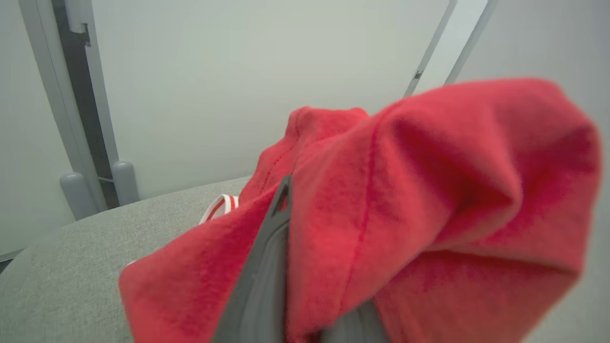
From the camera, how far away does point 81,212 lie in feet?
1.564

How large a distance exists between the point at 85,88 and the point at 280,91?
15.44 inches

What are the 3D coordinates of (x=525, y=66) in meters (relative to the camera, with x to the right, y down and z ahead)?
(0.675, -0.312, 0.671)

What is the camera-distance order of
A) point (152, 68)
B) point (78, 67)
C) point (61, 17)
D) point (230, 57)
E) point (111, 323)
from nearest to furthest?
point (111, 323) < point (61, 17) < point (78, 67) < point (152, 68) < point (230, 57)

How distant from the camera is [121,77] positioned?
0.394 meters

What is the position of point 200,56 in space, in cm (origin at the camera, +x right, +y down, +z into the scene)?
(-19.9, -22.1, 44.9)

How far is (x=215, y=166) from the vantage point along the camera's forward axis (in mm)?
638

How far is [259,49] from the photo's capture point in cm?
50.7

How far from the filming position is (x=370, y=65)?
2.448ft

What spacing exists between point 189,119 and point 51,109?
0.221 m

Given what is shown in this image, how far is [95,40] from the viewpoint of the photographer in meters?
0.344

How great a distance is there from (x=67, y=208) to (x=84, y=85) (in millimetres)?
267

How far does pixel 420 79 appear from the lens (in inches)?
37.39

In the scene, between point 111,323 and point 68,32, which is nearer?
point 111,323

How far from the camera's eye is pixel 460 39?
80.4cm

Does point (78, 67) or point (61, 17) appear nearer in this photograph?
point (61, 17)

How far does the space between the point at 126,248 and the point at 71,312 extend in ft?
0.223
